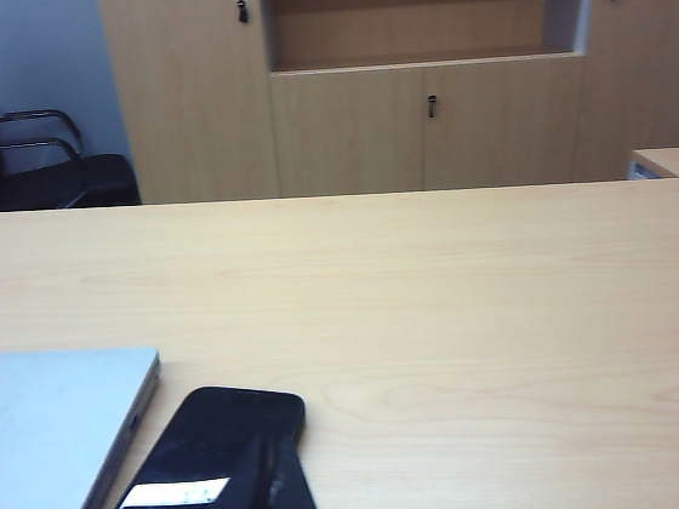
<question>What is the depth value of point (250, 394)? Use a full sentence.</question>
<answer>The photo places point (250, 394) at a depth of 35.5 centimetres.</answer>
<question>Say the depth of point (46, 379). Use a full sentence.</question>
<answer>The camera sees point (46, 379) at a depth of 36.8 centimetres.</answer>
<question>Find which of point (330, 43) and point (264, 332) lies farther from the camera. Use a full sentence.</question>
<answer>Checking point (330, 43) against point (264, 332), the farther from the camera turns out to be point (330, 43).</answer>
<question>Which is farther out, point (280, 418) or point (26, 343)? Use a full sentence.</question>
<answer>Between point (280, 418) and point (26, 343), the greater distance from the camera belongs to point (26, 343).</answer>
<question>Give the depth of point (462, 278) relative to the camera. Use a full sentence.</question>
<answer>From where the picture was taken, point (462, 278) is about 51.0 centimetres away.</answer>
<question>In three-dimensional space, how far apart are point (46, 379) and point (250, 394)? Use a full sentence.</question>
<answer>distance from point (46, 379) to point (250, 394) is roughly 13.9 centimetres</answer>
